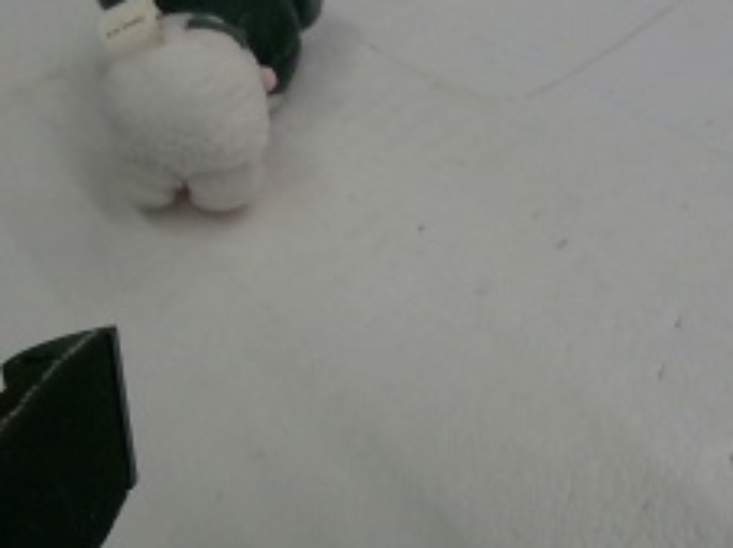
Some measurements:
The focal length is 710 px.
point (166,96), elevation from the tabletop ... 0.046 m
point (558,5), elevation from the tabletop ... 0.000 m
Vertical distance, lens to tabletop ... 0.156 m
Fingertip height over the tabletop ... 0.063 m
